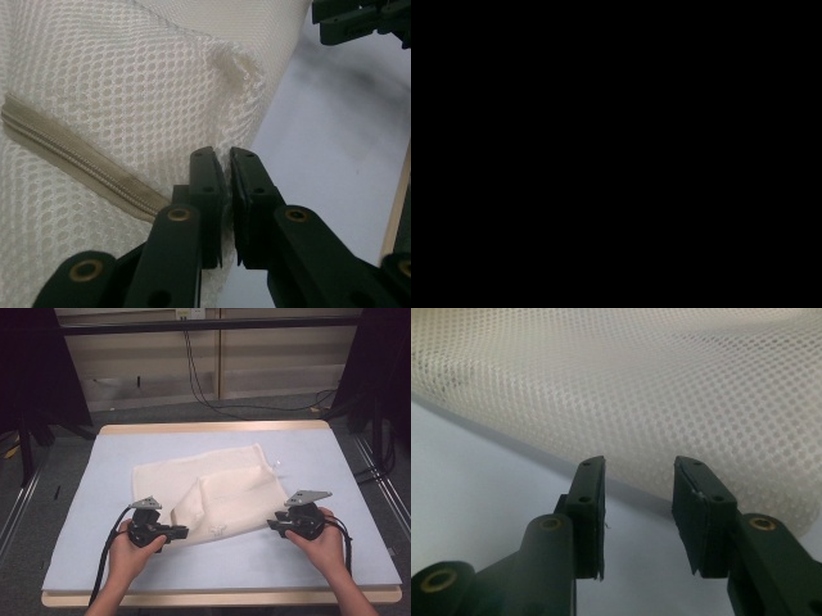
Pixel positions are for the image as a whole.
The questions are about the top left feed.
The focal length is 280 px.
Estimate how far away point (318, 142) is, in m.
0.227
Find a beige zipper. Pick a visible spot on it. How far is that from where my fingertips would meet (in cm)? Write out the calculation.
Where the fingertips would meet: at (218, 172), depth: about 11.4 cm
Beige zipper: at (77, 165), depth: about 14.1 cm
Forward = object depth - fingertip depth = 14.1 - 11.4 = 2.7 cm
Right of the fingertips: about -6.9 cm
Down from the fingertips: about -0.2 cm
Straight-line distance = sqrt(forward^2 + right^2 + down^2) = sqrt(2.7^2 + (-6.9)^2 + (-0.2)^2) = 7.4 cm
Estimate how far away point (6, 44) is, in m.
0.173
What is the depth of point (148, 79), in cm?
16.9
